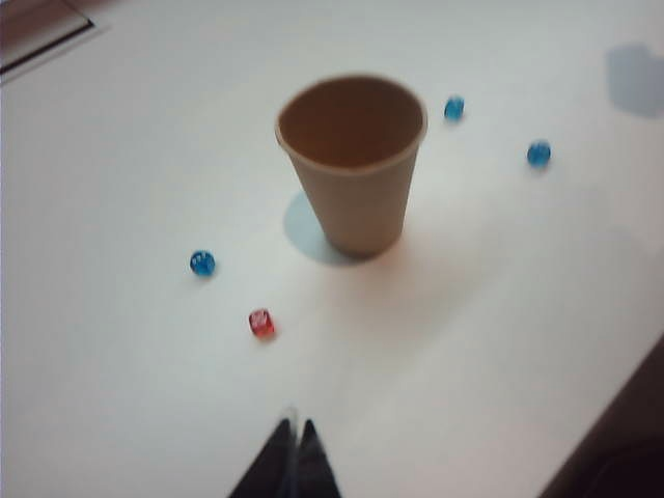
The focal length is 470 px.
- The paper cup near (354, 161) is how far from the camera?
- Approximately 11.6in
- For my depth test, please say which of pixel (465, 169) and the red die near (261, 322) is the farther object.
- Pixel (465, 169)
- For this image, is pixel (486, 185) less than 30in away from the camera? Reply YES or NO.
- YES
